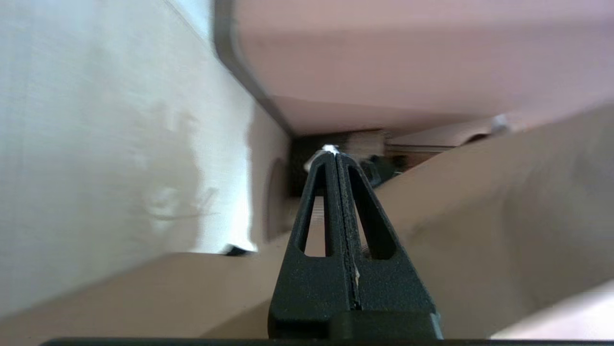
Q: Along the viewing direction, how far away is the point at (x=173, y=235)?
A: Somewhere near 43.5 centimeters.
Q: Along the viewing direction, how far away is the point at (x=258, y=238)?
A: Somewhere near 81.9 centimeters.
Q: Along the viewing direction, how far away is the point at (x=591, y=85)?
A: Somewhere near 72.3 centimeters.
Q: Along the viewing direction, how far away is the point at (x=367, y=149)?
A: Somewhere near 107.1 centimeters.
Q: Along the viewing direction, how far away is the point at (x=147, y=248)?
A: Somewhere near 38.3 centimeters.
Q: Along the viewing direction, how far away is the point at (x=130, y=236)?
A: Somewhere near 35.5 centimeters.
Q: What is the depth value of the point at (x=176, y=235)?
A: Roughly 44.3 centimeters from the viewpoint.
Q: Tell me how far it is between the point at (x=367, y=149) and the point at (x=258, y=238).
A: About 49.0 centimeters apart.
